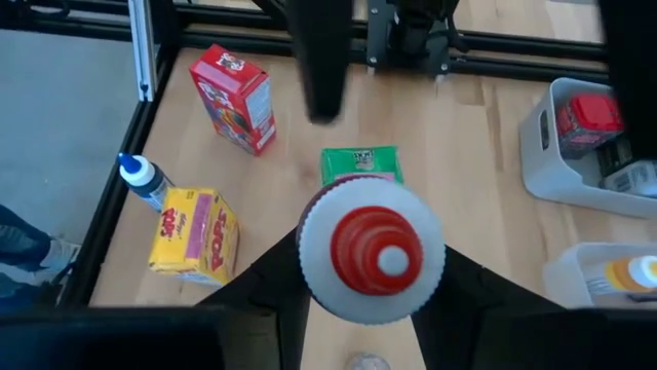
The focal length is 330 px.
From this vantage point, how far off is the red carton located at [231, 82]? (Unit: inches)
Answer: 13.2in
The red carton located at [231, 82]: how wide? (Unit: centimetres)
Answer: 12.8cm
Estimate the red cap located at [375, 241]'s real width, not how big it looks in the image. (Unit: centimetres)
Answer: 1.5cm
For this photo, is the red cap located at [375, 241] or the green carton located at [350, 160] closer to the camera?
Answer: the red cap
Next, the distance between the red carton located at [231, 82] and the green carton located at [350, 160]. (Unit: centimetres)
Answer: 14.7cm
